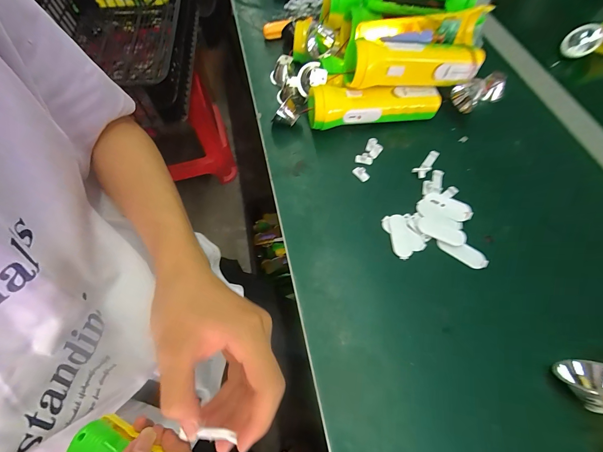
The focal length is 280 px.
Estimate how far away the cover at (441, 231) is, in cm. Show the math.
Endpoints: (416, 224), (466, 237)
Real size ≈ 5.5 cm
Apparent size = sqrt((466 - 416)^2 + (237 - 224)^2) = 52 px
Depth = focal length * real size / apparent size = 280 * 5.5 / 52 = 29.6 cm
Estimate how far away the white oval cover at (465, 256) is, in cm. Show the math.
Endpoints: (436, 240), (483, 268)
Real size ≈ 5.6 cm
Apparent size = sqrt((483 - 436)^2 + (268 - 240)^2) = 55 px
Depth = focal length * real size / apparent size = 280 * 5.6 / 55 = 28.5 cm
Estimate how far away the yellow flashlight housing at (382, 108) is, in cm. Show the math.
Endpoints: (307, 107), (440, 107)
Real size ≈ 17.0 cm
Apparent size = 440 - 307 = 133 px
Depth = focal length * real size / apparent size = 280 * 17.0 / 133 = 35.8 cm
